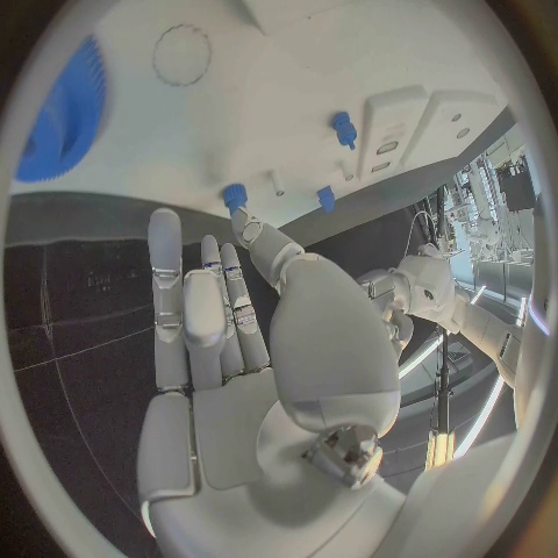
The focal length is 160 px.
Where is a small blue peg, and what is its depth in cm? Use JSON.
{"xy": [235, 192], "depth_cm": 12.7}
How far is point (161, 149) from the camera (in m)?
0.066
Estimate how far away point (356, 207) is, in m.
0.315
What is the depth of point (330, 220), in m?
0.360
